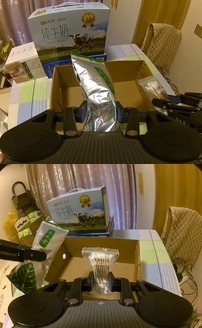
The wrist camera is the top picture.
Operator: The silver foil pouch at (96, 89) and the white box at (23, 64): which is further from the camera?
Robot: white box
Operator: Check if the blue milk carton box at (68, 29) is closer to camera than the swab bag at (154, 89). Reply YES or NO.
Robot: NO
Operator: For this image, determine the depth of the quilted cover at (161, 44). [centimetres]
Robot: 65.8
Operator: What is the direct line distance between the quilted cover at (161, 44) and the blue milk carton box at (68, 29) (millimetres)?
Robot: 666
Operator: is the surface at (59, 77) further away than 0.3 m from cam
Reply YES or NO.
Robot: YES
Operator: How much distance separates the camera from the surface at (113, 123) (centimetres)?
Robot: 12.2
